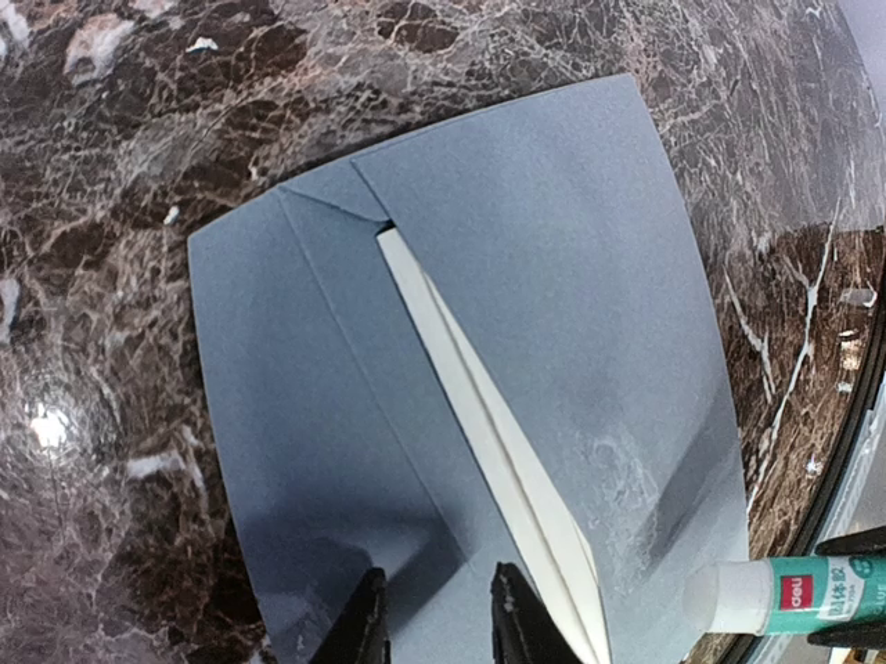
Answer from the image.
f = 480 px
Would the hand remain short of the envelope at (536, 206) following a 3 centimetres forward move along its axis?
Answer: yes
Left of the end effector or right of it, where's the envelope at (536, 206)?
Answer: right
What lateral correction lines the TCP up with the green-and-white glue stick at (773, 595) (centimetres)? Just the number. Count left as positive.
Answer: -8.6
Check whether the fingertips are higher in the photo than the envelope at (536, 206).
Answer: no
